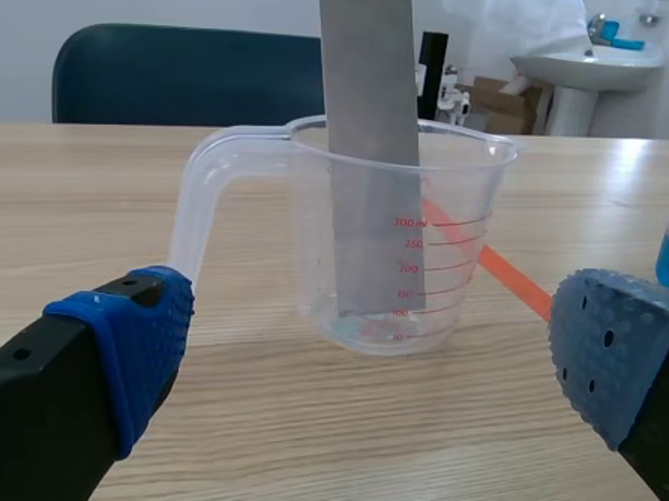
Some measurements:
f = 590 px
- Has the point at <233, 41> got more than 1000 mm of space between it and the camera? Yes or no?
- No
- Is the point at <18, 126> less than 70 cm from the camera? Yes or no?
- Yes
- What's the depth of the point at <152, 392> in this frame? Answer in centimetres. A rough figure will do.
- Somewhere near 11 cm.
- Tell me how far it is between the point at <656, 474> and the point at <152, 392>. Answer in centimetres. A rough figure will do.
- 9 cm
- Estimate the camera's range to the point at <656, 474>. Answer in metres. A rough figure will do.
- Approximately 0.10 m.
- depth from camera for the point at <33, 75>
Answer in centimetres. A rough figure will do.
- The depth is 124 cm.
